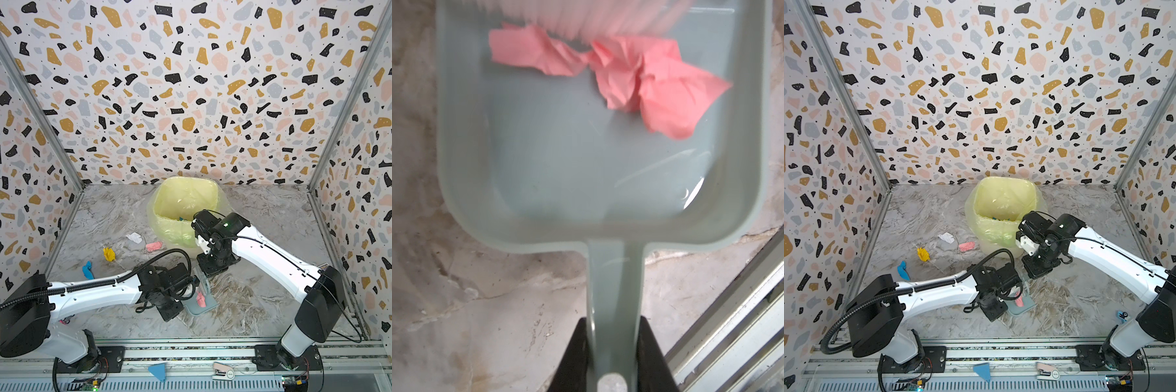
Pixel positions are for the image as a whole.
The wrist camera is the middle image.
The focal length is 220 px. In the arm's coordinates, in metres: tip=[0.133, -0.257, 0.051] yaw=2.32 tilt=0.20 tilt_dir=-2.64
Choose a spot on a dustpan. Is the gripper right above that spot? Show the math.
Dustpan: pixel (588, 162)
Where the gripper would land: (607, 334)
Error right in the picture ≈ -0.007 m
Error up in the picture ≈ 0.065 m
Picture right, in the arm's axes = (cos(yaw), sin(yaw)) = (cos(2.32), sin(2.32)) = (-0.681, 0.732)
Picture up, in the arm's axes = (-sin(yaw), cos(yaw)) = (-0.732, -0.681)
Move = error right * picture right + error up * picture up = -0.007 * (-0.681, 0.732) + 0.065 * (-0.732, -0.681) = (-0.043, -0.049) m
Target = tip + move = (0.133, -0.257) + (-0.043, -0.049) = (0.090, -0.306) m
Length of the move = sqrt((-0.043)^2 + (-0.049)^2) = 0.065 m
Lined up (within 0.02 m)? 0.065 >= 0.02, so no
